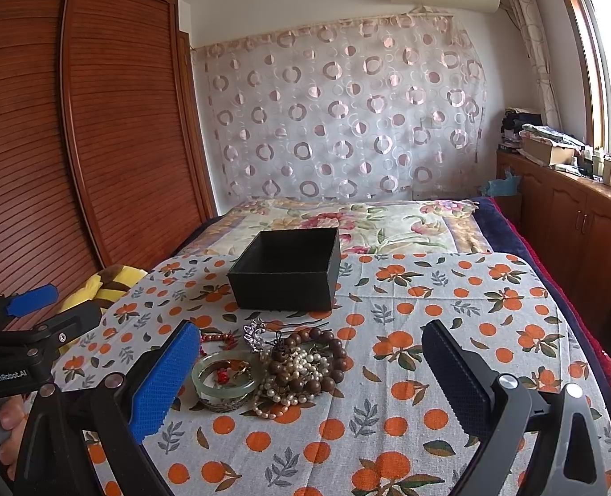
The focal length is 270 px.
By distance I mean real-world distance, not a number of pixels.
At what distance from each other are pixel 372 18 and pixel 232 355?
2.30 metres

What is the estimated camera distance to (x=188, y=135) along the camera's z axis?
50.12 inches

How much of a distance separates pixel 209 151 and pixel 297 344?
7.792ft

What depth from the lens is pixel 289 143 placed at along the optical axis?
210.5 centimetres

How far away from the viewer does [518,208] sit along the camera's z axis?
1446 mm

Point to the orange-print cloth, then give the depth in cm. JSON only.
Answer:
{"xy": [401, 437], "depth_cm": 16.9}

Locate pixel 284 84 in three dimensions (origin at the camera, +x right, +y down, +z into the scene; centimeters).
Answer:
(-16.9, -129.3, 188.9)

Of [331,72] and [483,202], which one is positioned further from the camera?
[331,72]

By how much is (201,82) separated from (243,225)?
64.14 inches

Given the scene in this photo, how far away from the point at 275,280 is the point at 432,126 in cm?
202.2

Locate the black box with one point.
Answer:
[286,270]

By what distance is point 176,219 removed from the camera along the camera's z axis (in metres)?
1.24

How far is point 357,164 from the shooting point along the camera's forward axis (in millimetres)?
2074

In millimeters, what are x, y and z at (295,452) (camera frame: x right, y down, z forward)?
(-8, 162, 173)

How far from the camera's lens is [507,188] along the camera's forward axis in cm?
144.6

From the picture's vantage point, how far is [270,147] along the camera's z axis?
2.16 m

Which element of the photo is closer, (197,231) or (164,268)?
(164,268)

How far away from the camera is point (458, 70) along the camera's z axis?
151.4 cm

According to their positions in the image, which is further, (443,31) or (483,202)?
(443,31)
